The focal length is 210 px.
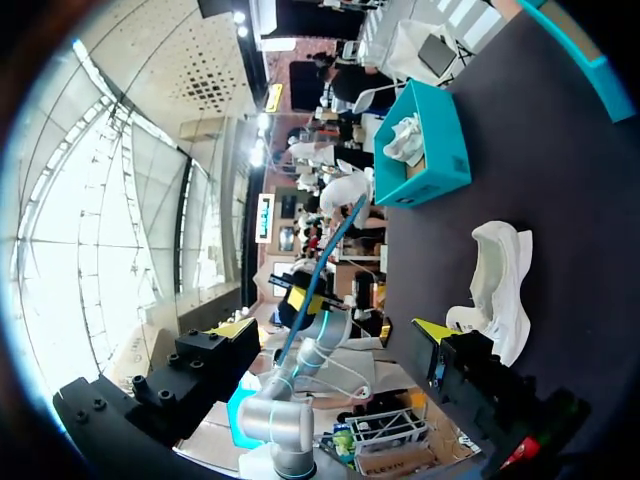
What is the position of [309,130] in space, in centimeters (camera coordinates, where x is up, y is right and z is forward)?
(341.8, -74.5, 553.5)

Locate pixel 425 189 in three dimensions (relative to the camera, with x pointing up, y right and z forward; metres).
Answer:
(0.156, 0.249, 0.527)

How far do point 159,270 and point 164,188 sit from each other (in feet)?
7.112

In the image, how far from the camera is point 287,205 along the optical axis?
7.118 meters

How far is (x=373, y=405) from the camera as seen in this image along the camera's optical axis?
1988 millimetres

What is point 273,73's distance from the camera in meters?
4.644

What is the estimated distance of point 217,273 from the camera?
629.0cm

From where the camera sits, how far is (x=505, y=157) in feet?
0.991

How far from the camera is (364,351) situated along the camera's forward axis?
1.040m

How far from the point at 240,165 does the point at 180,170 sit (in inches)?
86.71

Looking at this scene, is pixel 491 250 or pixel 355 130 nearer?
pixel 491 250

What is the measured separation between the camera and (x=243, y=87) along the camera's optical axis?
13.733ft

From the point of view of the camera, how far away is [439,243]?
0.578 meters

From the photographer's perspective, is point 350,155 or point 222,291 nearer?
point 350,155

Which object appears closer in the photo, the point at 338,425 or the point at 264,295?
the point at 338,425

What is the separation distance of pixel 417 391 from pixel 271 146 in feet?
24.484

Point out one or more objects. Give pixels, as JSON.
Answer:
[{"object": "insole", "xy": [319, 268]}]

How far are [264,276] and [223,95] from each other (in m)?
6.178
